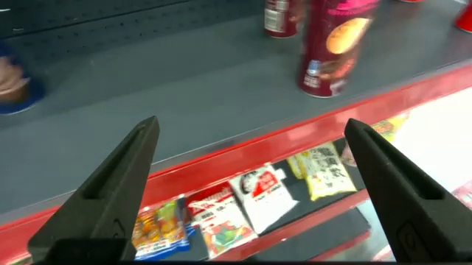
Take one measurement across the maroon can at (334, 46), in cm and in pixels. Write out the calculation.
Real size ≈ 6.1 cm
Edge pixels: (304, 41), (358, 50)
Size in the image = √((358 - 304)² + (50 - 41)²) = 55 px
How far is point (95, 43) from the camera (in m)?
0.420
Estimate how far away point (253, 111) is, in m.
0.308
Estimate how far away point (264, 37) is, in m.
0.433
